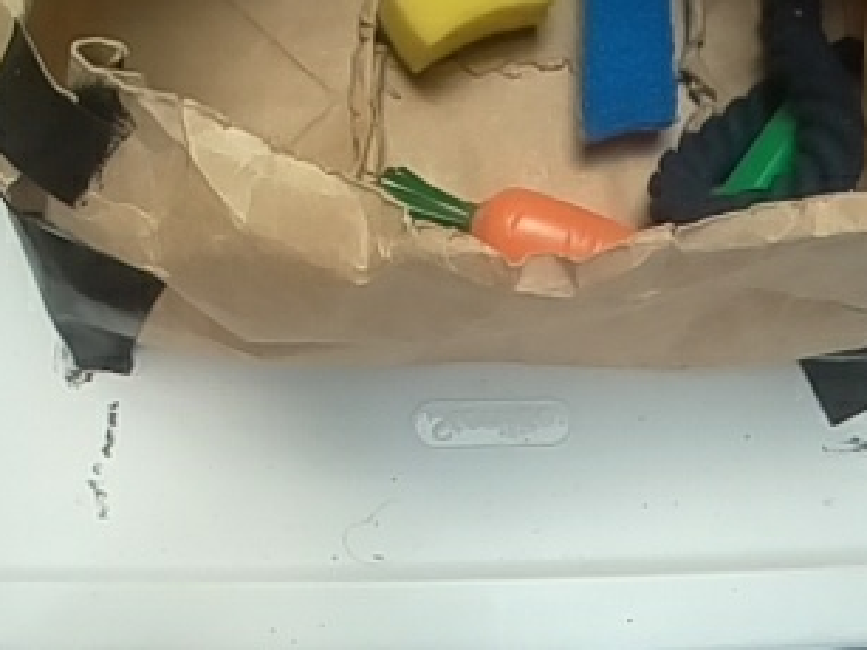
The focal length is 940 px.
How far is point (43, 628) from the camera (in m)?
0.29
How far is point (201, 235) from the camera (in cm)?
17.5
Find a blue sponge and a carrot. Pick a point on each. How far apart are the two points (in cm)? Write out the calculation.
Blue sponge: at (625, 4), depth ≈ 27.8 cm
Carrot: at (526, 224), depth ≈ 27.4 cm
Difference across the image ≈ 7.5 cm
Depth difference = 27.8 - 27.4 = 0.4 cm
Straight-line distance = √(difference across the image² + depth difference²) = √(7.5² + 0.4²) = 7.5 cm
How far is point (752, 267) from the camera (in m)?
0.17
